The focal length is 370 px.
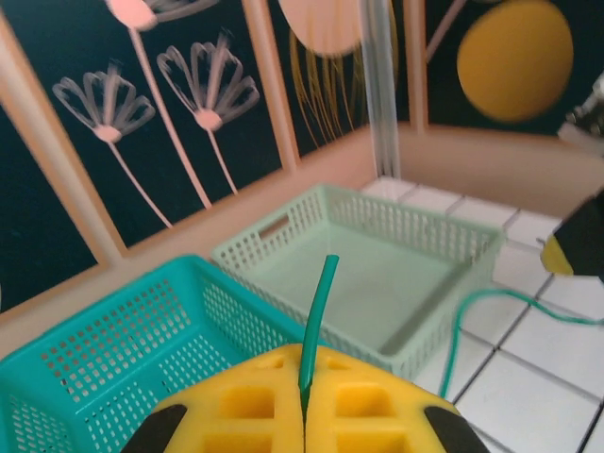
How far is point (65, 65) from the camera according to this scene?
0.45m

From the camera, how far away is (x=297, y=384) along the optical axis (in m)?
0.07

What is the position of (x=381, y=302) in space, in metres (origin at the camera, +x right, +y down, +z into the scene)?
(0.112, 0.102, 0.514)

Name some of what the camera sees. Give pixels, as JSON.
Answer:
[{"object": "green cable", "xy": [319, 302]}]

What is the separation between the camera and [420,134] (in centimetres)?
78.5

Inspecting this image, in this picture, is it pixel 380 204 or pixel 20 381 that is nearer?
pixel 20 381

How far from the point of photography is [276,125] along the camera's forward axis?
2.186 ft

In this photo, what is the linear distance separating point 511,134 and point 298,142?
0.38 meters

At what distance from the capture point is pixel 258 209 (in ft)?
2.27

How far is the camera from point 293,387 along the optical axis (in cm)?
7.0

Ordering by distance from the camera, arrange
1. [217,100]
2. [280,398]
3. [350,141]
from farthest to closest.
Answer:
[350,141] > [217,100] > [280,398]

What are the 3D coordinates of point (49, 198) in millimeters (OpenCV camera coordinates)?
(-322, -39, 476)

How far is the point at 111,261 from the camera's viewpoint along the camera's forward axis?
54.8 cm

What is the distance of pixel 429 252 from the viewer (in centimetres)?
56.8

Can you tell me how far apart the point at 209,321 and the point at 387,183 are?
48.9 cm

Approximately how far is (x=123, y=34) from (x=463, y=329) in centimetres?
56.9

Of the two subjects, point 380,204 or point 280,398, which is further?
point 380,204

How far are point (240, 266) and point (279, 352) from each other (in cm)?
52.4
